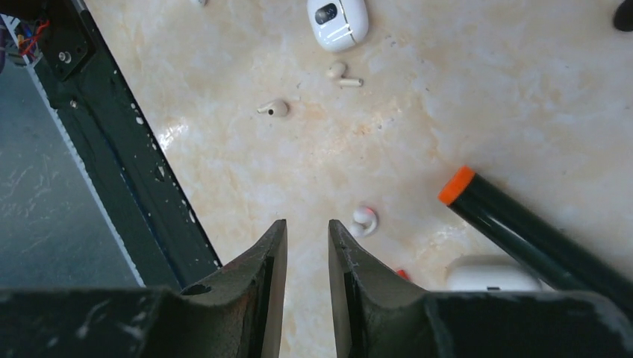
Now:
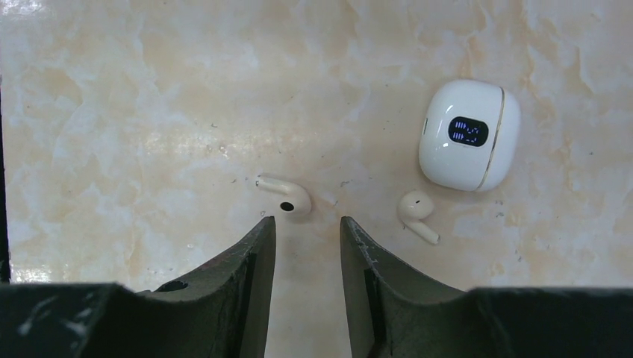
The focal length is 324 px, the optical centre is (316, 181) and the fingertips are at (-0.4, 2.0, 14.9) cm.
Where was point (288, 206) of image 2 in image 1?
[272, 112]
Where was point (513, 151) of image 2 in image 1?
[360, 2]
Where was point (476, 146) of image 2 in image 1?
[335, 17]
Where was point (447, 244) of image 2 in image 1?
[370, 82]
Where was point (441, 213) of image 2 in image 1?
[357, 66]
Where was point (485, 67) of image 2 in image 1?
out of view
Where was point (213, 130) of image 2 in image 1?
[230, 100]
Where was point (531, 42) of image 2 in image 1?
out of view
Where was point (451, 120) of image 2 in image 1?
[315, 14]
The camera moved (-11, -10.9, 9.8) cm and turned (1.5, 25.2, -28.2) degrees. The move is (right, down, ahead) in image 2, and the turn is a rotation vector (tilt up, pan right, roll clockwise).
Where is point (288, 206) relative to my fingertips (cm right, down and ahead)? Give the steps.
Same point in image 1: (272, 112)
Lens distortion: small
With the camera's turn undone = (272, 112) rotated by (-1.5, -25.2, 28.2) degrees = (159, 59)
Disparity in y = 59 - 206 = -147 px
Pixels from centre = 59 - 181 = -122 px
Depth = (focal length * move down - pixels from centre * move ahead) / disparity = (324 * (-10.9) - (-122) * 9.8) / (-147) = (-3531.6 - (-1195.6)) / (-147) = -2336 / (-147) = 15.9 cm
Right of the camera = (x - centre x) * depth / focal length = (288 - 316) * 15.9 / 324 = -1.4 cm
Down from the camera = (y - centre y) * depth / focal length = (206 - 181) * 15.9 / 324 = 1.2 cm
From the fingertips = (right, down, depth) - fingertips = (-1.4, 1.2, 15.9) - (-0.4, 2.0, 14.9) = (-1.0, -0.8, 1.0) cm
Would closing now pinch that exact spot? maybe
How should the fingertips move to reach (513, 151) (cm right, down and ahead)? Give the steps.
Same point in image 1: (360, 2)
Lens distortion: small
With the camera's turn undone = (360, 2) rotated by (-1.5, -25.2, 28.2) degrees = (298, 22)
Disparity in x = 298 - 513 = -215 px
Pixels from centre = 298 - 316 = -18 px
Depth = (focal length * move right - pixels from centre * move ahead) / disparity = (324 * (-11) - (-18) * 9.8) / (-215) = (-3564 - (-176.4)) / (-215) = -3387.6 / (-215) = 15.8 cm
Right of the camera = (x - centre x) * depth / focal length = (513 - 316) * 15.8 / 324 = 9.6 cm
Down from the camera = (y - centre y) * depth / focal length = (151 - 181) * 15.8 / 324 = -1.5 cm
From the fingertips = (right, down, depth) - fingertips = (9.6, -1.5, 15.8) - (-0.4, 2.0, 14.9) = (10.0, -3.5, 0.9) cm
Would closing now pinch that exact spot? no
